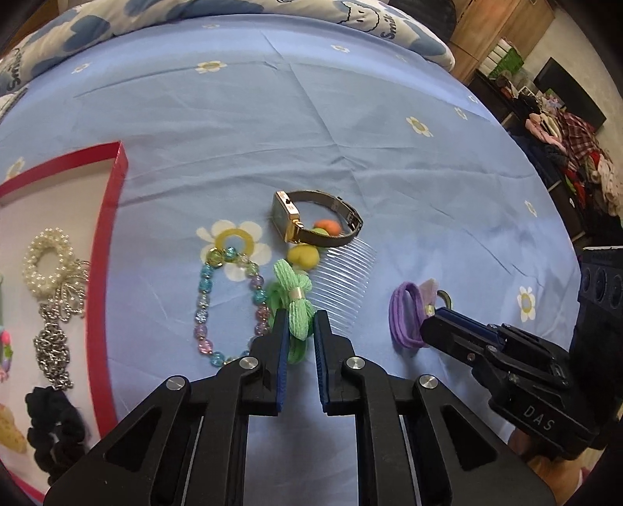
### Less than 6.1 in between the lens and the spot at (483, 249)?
No.

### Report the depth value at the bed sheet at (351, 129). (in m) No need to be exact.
The depth is 0.24 m.

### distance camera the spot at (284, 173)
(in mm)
That's 191 mm.

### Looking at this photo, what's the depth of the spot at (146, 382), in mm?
I'd estimate 102 mm.

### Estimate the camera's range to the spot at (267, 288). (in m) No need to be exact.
I'd estimate 0.15 m.

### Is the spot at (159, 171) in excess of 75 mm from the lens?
Yes.

